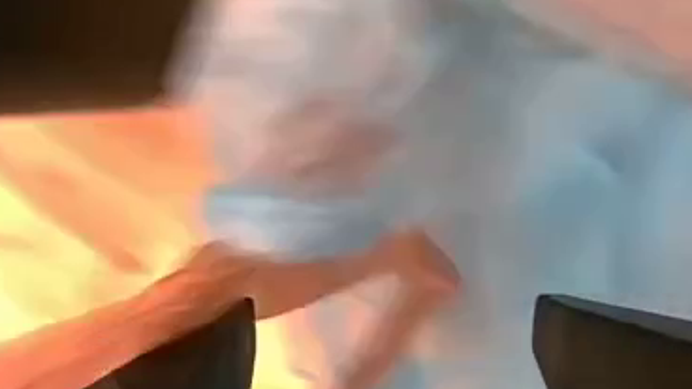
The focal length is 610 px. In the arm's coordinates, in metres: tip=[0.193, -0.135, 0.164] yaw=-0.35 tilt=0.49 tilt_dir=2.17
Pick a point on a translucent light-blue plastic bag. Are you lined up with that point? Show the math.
Translucent light-blue plastic bag: pixel (625, 47)
Spot straight below the gripper: (520, 228)
Offset right in the image: about 0.040 m
Offset up in the image: about 0.075 m
Image right, in the arm's axes = (cos(yaw), sin(yaw)) = (cos(-0.35), sin(-0.35)) = (0.939, -0.343)
Image up, in the arm's axes = (-sin(yaw), cos(yaw)) = (0.343, 0.939)
Move = offset right * image right + offset up * image up = 0.040 * (0.939, -0.343) + 0.075 * (0.343, 0.939) = (0.063, 0.057) m
Target = tip + move = (0.193, -0.135) + (0.063, 0.057) = (0.256, -0.078) m
Distance to move = sqrt(0.063^2 + 0.057^2) = 0.085 m
Lined up (within 0.02 m)? 0.085 >= 0.02, so no
